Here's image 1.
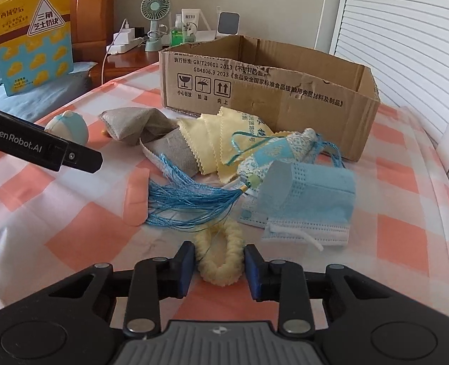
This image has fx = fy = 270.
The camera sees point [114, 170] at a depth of 9 in.
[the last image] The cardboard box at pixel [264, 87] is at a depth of 10 in.
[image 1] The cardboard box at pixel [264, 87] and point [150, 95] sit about 7 in from each other.
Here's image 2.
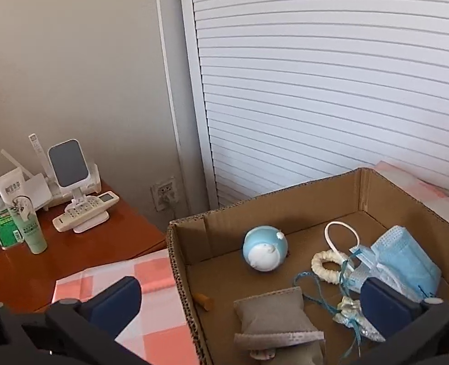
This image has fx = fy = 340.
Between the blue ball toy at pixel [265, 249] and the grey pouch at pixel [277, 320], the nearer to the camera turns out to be the grey pouch.
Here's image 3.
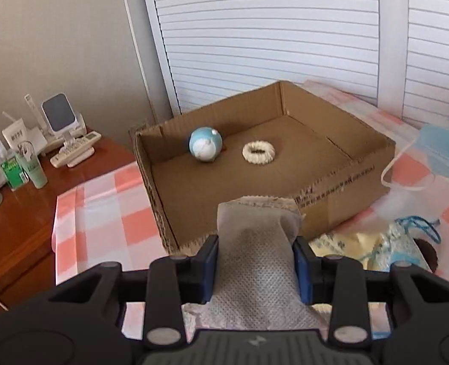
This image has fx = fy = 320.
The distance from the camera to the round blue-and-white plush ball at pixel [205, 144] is 17 in.
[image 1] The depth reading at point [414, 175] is 10 in.
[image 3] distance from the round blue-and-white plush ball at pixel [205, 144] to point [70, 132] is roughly 19 in
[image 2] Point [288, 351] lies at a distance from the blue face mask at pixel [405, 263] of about 5 in.
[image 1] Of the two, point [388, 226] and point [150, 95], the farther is point [150, 95].
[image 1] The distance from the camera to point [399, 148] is 12 in.
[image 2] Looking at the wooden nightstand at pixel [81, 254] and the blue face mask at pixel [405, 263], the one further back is the wooden nightstand.
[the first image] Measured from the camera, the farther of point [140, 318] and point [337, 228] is point [337, 228].
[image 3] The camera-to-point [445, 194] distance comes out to 13 in.
